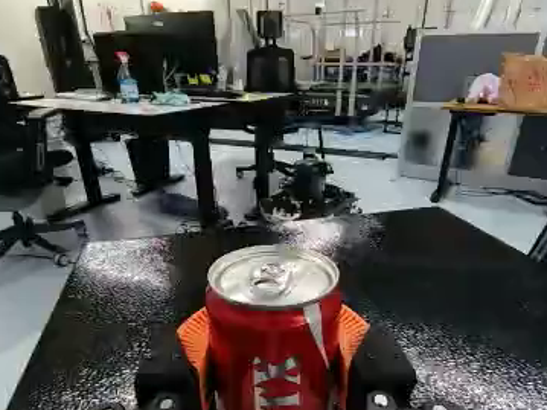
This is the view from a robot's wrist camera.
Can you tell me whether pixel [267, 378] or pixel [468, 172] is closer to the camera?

Pixel [267, 378].

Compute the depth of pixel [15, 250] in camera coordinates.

2164 mm.

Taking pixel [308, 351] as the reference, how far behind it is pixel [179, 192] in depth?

3072 mm.

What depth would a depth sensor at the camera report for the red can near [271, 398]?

139 mm.

